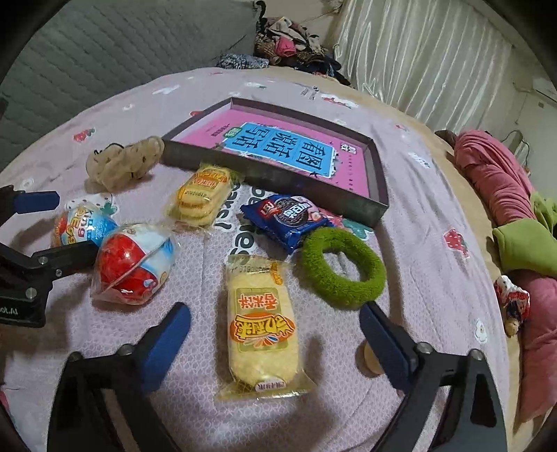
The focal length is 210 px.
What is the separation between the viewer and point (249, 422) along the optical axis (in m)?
0.092

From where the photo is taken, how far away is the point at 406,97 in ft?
5.494

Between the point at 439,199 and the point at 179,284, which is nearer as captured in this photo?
the point at 179,284

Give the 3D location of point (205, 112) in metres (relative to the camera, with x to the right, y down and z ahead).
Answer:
(-0.123, -0.227, 0.306)

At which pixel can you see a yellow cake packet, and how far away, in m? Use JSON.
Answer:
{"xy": [259, 320], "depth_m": 0.116}

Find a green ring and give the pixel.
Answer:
(343, 266)

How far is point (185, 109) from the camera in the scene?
35.3 cm

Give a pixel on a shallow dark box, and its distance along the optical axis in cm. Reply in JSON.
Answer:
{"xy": [279, 174], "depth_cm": 22.8}

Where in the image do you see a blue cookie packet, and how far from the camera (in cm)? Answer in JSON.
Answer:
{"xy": [287, 217], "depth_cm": 18.5}

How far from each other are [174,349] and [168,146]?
9.65 inches

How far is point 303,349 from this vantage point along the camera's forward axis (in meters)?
0.131

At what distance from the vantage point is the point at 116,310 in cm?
11.6

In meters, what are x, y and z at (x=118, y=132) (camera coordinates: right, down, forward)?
(-0.280, -0.195, 0.263)

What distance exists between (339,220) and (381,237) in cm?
5.3

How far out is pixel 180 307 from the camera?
0.319ft

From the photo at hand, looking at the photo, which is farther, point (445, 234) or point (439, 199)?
point (439, 199)

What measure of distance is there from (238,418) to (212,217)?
15.9 centimetres

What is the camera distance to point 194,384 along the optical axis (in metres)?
0.101

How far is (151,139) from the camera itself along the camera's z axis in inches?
6.89

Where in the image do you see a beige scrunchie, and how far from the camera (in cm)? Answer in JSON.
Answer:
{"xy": [125, 163], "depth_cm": 16.8}

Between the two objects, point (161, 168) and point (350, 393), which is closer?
point (350, 393)

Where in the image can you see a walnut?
(371,356)

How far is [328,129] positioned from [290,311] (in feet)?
1.223
